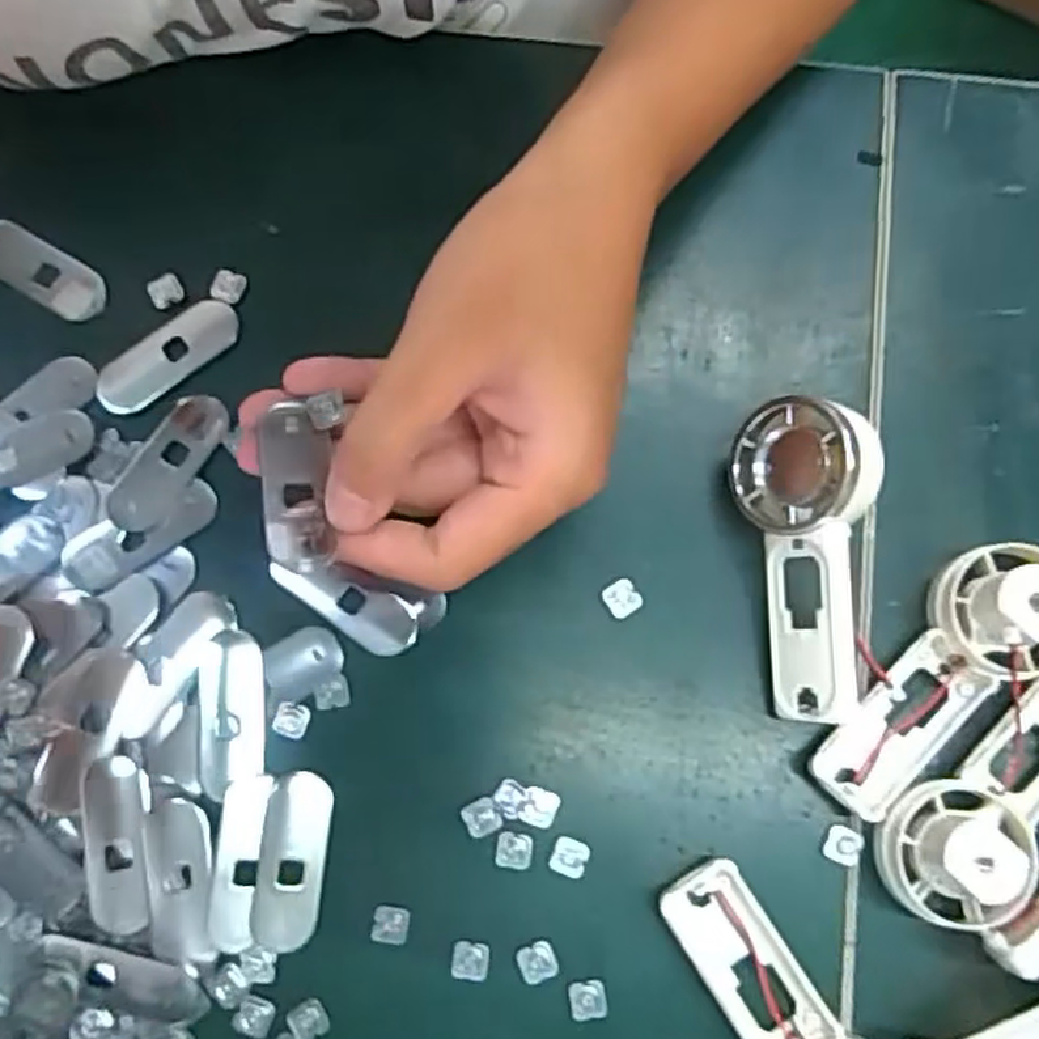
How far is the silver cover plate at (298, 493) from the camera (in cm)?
24.6
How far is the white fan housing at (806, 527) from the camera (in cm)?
27.9
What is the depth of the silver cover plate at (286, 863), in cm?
27.5
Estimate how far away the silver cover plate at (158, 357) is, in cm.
30.4
